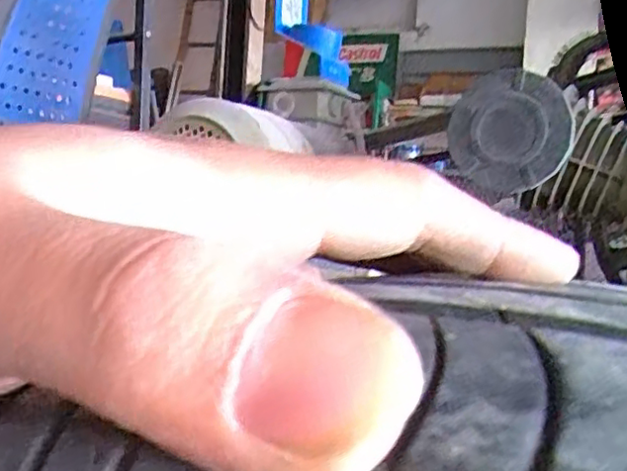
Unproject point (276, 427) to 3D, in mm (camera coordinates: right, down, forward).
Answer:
(-4, 19, 65)

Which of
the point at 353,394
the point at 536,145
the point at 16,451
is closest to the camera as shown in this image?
the point at 353,394

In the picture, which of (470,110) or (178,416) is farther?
(470,110)

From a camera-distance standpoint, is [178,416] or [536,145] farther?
[536,145]

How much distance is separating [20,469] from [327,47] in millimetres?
975

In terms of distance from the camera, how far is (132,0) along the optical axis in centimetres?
129.0

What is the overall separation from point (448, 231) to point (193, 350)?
0.087 metres

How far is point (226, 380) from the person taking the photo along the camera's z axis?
6.6 cm

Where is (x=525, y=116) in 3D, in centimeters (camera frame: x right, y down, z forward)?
(21.8, -12.3, 66.9)

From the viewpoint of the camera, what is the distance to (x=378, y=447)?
0.214ft

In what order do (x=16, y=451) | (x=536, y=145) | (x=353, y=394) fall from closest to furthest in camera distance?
(x=353, y=394) < (x=16, y=451) < (x=536, y=145)

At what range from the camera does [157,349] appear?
6.5 cm

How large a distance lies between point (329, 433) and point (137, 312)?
2.3 cm

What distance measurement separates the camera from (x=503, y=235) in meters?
0.148

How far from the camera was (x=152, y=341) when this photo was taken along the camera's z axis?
2.58 inches

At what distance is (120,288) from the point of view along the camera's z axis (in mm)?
66

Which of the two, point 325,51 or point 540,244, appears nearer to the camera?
point 540,244

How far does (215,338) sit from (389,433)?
20 mm

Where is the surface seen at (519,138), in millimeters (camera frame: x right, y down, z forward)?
(214, -101, 674)

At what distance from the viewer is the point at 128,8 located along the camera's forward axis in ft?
4.229

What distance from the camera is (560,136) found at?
25.60 inches

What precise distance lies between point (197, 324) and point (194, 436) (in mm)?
12

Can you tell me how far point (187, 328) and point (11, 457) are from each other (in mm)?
39
